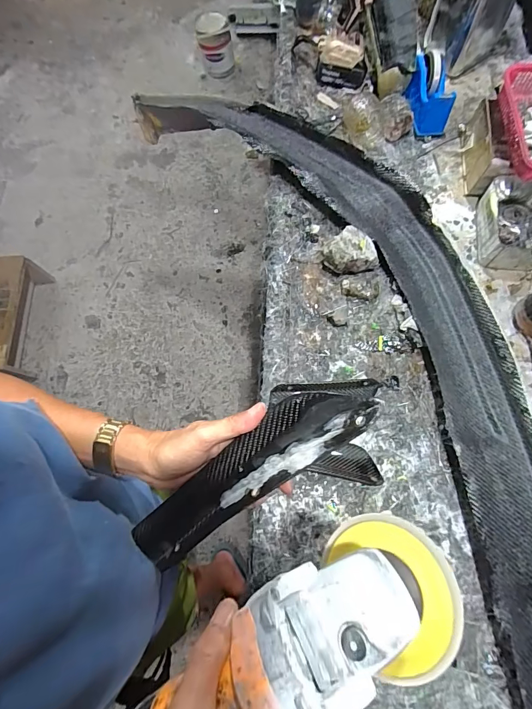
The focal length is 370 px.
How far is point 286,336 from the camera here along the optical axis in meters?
0.659

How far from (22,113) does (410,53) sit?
2.255 meters

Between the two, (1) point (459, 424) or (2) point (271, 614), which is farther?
(1) point (459, 424)

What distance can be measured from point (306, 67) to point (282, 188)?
336 mm

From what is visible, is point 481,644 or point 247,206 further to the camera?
point 247,206

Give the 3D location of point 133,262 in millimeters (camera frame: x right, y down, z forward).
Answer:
(-594, -417, 1640)

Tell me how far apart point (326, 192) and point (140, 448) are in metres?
0.573

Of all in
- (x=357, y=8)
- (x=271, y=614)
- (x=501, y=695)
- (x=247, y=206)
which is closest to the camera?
(x=271, y=614)

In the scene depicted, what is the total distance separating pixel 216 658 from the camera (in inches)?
8.78

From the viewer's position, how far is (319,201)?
71.7 centimetres

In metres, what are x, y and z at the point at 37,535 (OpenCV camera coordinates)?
(-0.160, 0.126, 0.271)

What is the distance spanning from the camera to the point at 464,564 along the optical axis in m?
0.546

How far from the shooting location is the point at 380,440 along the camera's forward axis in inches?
23.88

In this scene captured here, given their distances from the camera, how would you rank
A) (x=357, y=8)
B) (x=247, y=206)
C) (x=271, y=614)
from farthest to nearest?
(x=247, y=206), (x=357, y=8), (x=271, y=614)

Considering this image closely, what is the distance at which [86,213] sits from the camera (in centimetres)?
175.9

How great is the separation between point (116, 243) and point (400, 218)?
4.593 feet

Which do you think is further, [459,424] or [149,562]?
[459,424]

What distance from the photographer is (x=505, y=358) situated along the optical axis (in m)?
0.606

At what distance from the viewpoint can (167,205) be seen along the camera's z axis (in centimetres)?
171.7

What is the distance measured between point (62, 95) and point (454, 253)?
2.588m

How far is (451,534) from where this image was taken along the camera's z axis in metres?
0.558

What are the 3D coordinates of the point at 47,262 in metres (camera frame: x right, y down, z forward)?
(-1.000, -0.429, 1.688)

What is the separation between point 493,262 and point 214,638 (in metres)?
0.736
